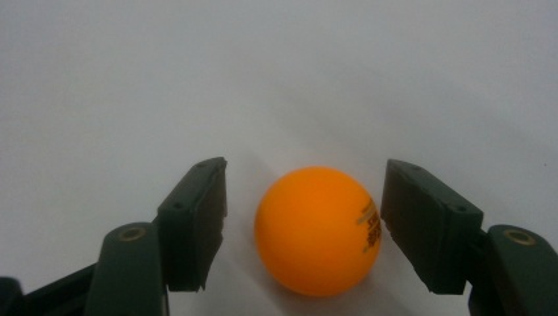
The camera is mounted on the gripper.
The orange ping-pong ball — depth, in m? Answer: 0.08
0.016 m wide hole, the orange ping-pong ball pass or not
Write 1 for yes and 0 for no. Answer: 0
